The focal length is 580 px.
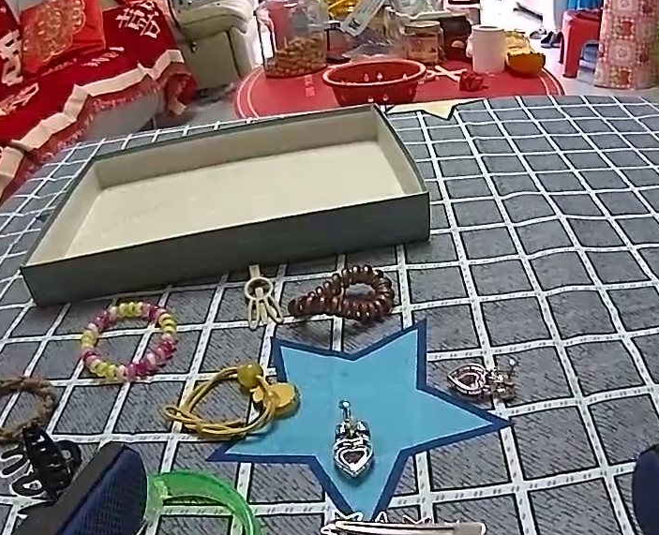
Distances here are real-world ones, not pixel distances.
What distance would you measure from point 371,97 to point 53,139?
0.938m

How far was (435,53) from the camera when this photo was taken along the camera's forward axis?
49.71 inches

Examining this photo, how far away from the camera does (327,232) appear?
378 mm

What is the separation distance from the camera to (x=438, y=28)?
1.248 meters

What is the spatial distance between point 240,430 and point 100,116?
1.696 meters

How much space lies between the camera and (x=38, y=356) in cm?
33.7

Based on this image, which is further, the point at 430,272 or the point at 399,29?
the point at 399,29

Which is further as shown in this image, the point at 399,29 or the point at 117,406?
the point at 399,29

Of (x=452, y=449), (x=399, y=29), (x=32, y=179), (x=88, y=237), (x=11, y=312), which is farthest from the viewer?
(x=399, y=29)

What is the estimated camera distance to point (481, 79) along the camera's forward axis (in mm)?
1062

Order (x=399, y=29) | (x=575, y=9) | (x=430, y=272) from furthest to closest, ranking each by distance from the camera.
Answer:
(x=575, y=9) > (x=399, y=29) > (x=430, y=272)

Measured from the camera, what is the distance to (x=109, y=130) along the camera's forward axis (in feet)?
5.931

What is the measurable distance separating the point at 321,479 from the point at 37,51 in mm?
2385

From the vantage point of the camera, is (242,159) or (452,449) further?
(242,159)

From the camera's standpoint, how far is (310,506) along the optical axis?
0.227m

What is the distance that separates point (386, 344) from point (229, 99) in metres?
2.732

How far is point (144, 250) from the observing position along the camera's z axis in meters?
0.368

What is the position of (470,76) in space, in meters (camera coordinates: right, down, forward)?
(0.271, -0.380, 1.073)

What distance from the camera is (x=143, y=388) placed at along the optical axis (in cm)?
30.2

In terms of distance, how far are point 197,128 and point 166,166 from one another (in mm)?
133

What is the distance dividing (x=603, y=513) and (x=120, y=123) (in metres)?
2.007

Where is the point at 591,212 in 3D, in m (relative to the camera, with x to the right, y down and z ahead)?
(0.194, -0.042, 0.396)

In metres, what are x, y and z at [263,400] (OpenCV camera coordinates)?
(-0.032, 0.064, 0.273)
